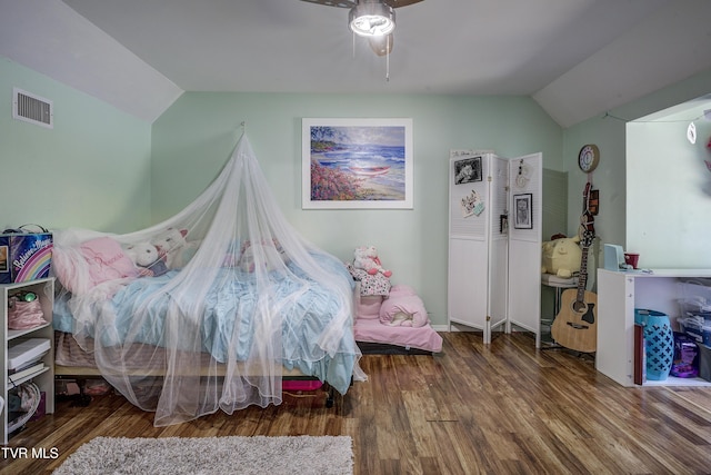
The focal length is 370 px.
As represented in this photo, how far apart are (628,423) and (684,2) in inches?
107

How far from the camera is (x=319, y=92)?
168 inches

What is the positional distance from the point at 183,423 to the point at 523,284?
11.2ft

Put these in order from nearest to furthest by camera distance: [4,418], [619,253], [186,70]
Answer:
[4,418], [619,253], [186,70]

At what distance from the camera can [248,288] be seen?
2775mm

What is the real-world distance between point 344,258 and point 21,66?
127 inches

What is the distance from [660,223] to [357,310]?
2896 millimetres

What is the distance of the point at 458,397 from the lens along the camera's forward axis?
2.70 m

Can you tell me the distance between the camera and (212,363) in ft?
7.91

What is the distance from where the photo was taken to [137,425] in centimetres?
233

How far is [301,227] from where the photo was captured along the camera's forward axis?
4.36 metres

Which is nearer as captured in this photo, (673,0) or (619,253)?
(673,0)

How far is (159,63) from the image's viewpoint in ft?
11.6

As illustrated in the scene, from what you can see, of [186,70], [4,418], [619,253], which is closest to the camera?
[4,418]

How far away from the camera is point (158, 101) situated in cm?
409

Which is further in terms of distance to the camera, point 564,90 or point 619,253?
point 564,90

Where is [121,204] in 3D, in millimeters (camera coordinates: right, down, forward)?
(-2443, -348, 3842)

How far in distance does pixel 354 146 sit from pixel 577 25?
7.64 ft

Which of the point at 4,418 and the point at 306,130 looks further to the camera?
the point at 306,130

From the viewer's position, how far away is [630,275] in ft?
9.48

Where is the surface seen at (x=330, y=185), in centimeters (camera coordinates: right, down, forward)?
(-29, -61, 431)

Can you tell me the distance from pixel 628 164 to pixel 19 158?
4.93 metres

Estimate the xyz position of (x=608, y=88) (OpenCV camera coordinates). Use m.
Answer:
(2.33, -1.37, 3.39)
